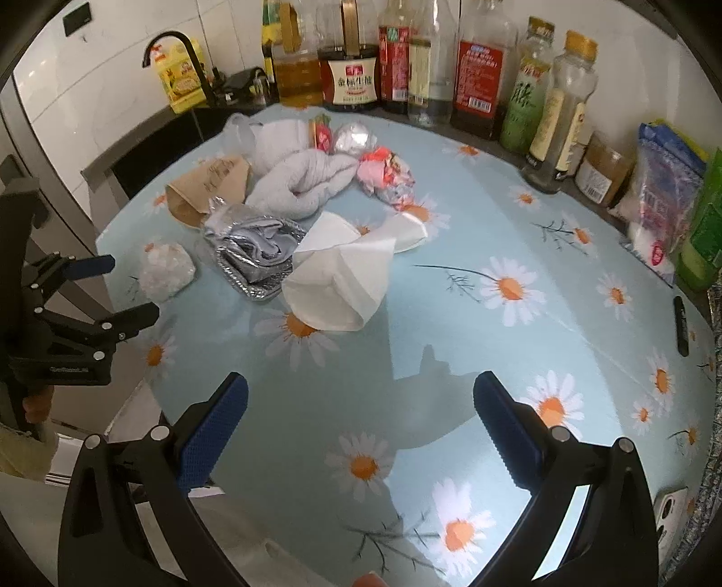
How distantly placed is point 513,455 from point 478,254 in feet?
0.564

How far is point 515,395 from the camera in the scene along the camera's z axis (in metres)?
0.151

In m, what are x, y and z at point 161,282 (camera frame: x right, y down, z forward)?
(-0.164, -0.013, 0.188)

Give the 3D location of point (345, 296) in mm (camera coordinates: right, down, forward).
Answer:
(-7, -1, 145)

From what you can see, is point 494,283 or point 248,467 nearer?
point 248,467

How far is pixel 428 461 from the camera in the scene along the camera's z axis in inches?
5.39

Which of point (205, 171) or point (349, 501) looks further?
point (205, 171)

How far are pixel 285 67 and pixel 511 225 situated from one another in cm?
45.0

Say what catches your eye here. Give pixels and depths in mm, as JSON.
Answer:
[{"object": "daisy-print tablecloth", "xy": [451, 316], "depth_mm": 183}]

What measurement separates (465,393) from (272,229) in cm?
16.1

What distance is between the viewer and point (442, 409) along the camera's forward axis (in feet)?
0.499

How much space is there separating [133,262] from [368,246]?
0.913 ft

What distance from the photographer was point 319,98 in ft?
1.306

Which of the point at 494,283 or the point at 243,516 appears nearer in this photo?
the point at 243,516

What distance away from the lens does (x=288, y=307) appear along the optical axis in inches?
7.66

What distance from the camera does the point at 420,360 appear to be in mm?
169

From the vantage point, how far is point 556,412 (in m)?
0.140

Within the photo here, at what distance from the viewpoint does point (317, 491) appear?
0.432ft
